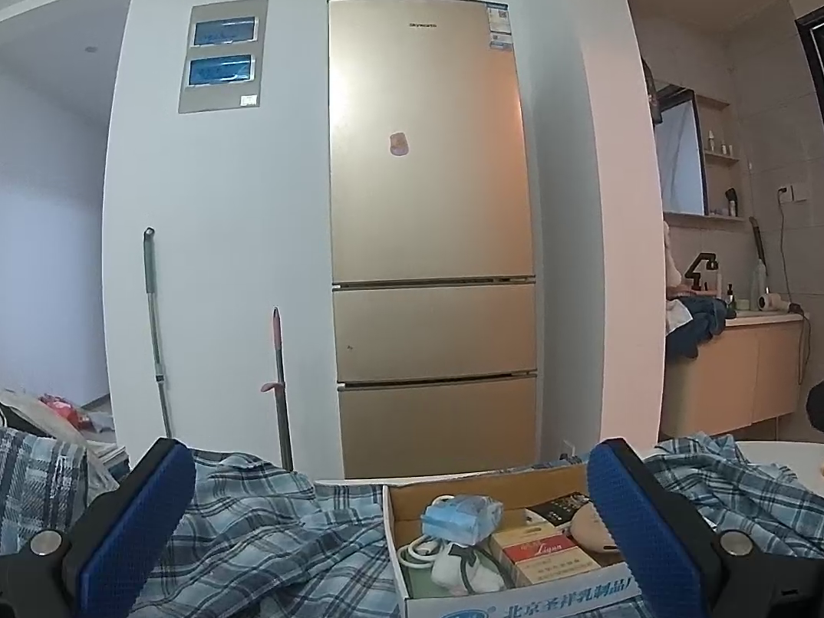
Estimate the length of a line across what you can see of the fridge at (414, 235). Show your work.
Real size ≈ 51.7 cm
Opposite edges: (332, 238), (531, 233)
Apparent size = sqrt((531 - 332)^2 + (238 - 233)^2) = 199 px
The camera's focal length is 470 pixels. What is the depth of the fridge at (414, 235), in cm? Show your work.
Distance from the camera = focal length * real size / apparent size = 470 * 51.7 / 199 = 122.1 cm
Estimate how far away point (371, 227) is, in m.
1.162
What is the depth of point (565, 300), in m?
1.565
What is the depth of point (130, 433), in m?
1.618
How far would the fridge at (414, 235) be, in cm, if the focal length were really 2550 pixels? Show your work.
Distance from the camera = focal length * real size / apparent size = 2550 * 51.7 / 199 = 662.5 cm
